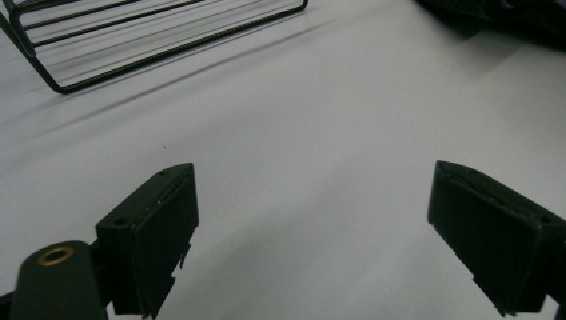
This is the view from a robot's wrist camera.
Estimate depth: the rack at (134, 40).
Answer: 20.8 cm
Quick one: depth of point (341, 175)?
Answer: 15.5 cm
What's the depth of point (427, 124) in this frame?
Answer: 18.2 cm
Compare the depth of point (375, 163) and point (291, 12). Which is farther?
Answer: point (291, 12)
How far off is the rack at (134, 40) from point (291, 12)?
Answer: 12.7 cm
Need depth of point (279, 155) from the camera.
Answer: 15.9 cm
